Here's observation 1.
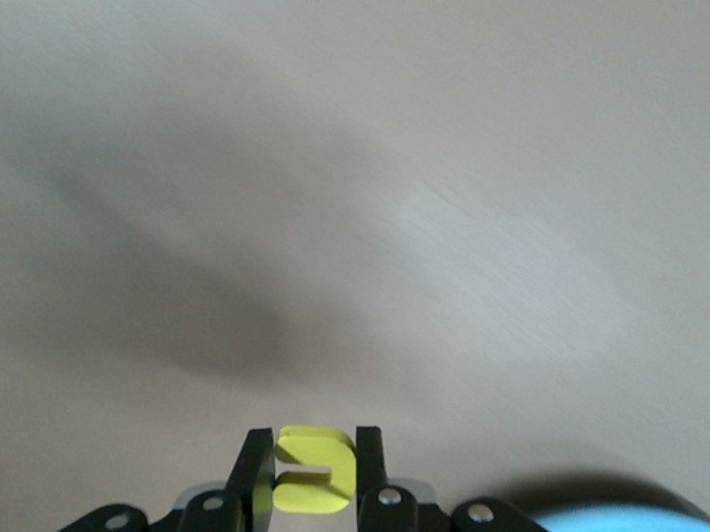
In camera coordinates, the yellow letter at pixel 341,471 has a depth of 150 millimeters.
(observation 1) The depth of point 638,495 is 234 millimeters.
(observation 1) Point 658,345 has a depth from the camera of 227 millimeters.
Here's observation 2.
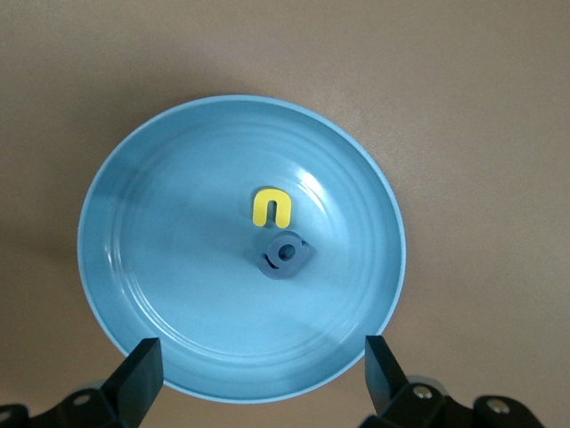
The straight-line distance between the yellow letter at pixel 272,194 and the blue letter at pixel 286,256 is 42 millimeters.
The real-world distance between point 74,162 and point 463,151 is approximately 246 millimeters.
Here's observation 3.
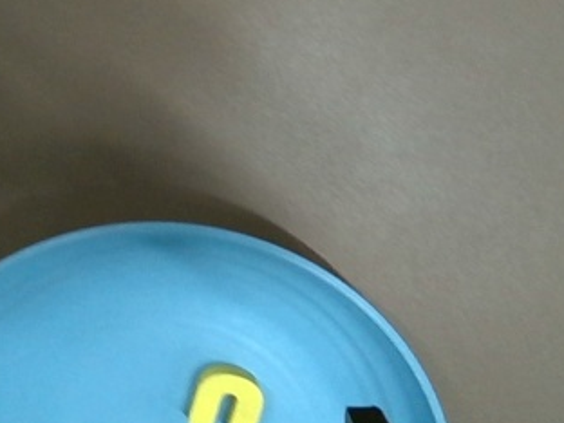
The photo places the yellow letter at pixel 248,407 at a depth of 245 millimeters.
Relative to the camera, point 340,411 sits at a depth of 255 millimeters.
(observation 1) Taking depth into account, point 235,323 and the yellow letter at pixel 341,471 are 88 millimeters apart.
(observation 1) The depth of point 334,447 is 150 millimeters.
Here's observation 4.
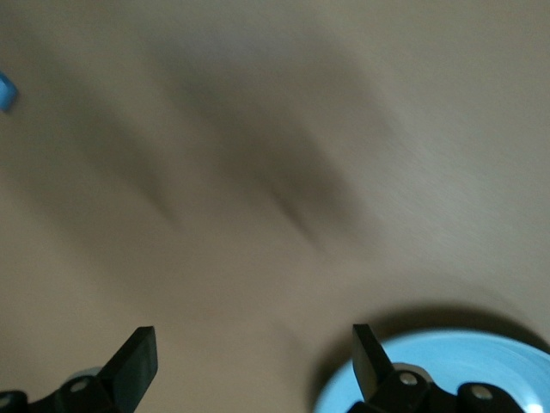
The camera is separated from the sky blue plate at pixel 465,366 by 233 millimeters.
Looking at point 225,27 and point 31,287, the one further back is point 31,287.
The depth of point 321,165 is 224 millimeters.
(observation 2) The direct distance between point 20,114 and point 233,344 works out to 197 millimeters.
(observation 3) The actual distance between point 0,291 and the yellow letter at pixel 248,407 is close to 92 millimeters.
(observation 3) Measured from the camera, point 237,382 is 243 millimeters away.
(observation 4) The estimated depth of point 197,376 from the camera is 286 millimeters.
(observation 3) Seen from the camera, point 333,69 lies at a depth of 233 millimeters.
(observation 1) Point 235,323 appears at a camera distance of 218 millimeters.
